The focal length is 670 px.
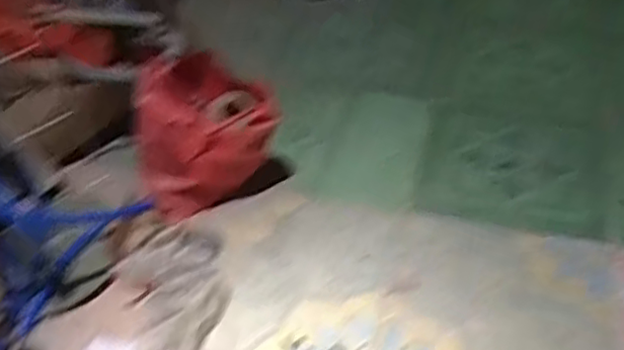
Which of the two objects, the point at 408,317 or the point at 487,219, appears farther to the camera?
the point at 487,219

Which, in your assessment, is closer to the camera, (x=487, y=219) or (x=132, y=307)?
(x=132, y=307)

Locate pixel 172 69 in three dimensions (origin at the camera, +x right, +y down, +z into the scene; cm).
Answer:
(-24.9, -18.9, 119.0)

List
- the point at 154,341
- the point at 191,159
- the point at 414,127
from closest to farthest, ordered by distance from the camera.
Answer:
the point at 154,341 < the point at 191,159 < the point at 414,127

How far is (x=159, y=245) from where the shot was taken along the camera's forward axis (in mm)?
1270

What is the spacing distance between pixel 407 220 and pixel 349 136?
0.918 ft

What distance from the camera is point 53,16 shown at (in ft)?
4.526

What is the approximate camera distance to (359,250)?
4.078 feet

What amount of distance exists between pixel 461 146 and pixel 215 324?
656mm

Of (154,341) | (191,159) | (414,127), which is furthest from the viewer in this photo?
(414,127)

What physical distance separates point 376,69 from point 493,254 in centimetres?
77.5

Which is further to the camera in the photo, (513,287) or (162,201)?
(162,201)

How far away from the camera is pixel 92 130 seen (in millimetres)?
1367

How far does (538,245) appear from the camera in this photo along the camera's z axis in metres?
1.195

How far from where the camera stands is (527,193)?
4.539ft

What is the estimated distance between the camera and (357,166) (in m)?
1.472

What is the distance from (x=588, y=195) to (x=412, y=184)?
36.3 cm

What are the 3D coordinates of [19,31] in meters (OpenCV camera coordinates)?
(-0.590, -0.289, 1.344)

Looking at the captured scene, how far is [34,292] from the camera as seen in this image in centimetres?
119.5

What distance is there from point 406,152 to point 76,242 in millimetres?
697

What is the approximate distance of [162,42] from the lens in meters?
1.433

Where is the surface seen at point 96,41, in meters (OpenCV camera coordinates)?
(-0.449, -0.278, 1.391)
